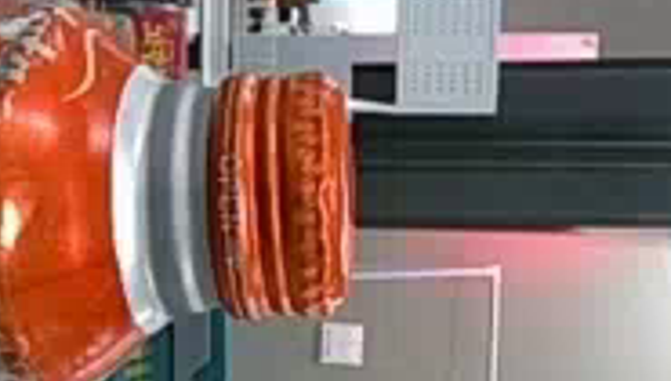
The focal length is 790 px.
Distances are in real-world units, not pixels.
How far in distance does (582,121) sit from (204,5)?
2.522ft

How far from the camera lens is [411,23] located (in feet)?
5.146

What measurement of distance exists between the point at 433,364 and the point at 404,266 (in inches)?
12.07

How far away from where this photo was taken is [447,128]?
1572 mm

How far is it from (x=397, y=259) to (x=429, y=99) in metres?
0.882

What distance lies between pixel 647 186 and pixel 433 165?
44.0cm

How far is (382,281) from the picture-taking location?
2.373 metres

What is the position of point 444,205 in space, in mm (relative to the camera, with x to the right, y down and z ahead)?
(218, 31, 1662)

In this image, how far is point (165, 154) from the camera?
0.130 meters

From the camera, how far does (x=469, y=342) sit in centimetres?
237.8

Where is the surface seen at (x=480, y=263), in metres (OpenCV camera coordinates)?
(0.416, 0.214, 2.368)

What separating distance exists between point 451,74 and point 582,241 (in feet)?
3.248

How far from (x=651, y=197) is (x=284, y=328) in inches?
45.07

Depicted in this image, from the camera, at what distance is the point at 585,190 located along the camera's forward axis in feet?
5.413

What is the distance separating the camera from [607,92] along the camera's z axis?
1642 mm

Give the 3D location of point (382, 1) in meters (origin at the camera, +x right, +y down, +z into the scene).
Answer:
(0.467, -1.993, 8.464)

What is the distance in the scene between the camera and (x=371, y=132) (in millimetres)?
1561

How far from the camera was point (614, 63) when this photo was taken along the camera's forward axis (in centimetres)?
169.6
